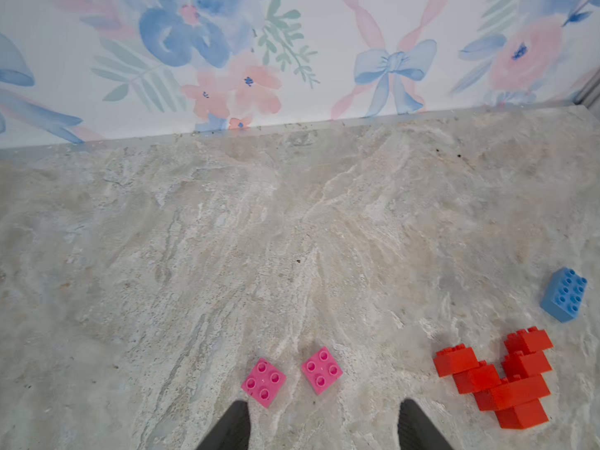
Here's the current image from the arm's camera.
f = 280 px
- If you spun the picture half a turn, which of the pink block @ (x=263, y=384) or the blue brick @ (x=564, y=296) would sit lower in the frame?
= the blue brick
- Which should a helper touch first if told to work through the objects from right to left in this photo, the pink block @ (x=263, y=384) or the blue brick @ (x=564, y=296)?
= the blue brick
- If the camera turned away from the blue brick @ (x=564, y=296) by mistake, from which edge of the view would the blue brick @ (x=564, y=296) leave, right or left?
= right
